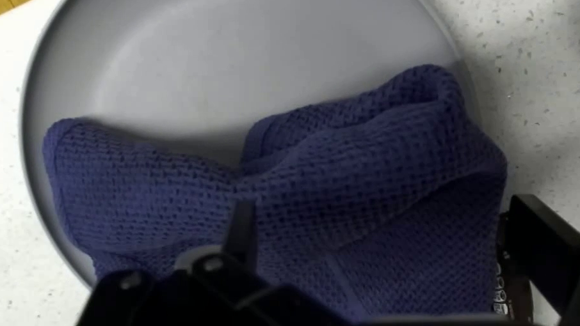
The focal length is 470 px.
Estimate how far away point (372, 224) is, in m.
0.193
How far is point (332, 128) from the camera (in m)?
0.224
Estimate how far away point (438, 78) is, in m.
0.190
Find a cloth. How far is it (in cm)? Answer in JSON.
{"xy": [370, 172], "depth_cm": 17.9}
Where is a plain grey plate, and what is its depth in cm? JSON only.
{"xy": [211, 32], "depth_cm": 25.8}
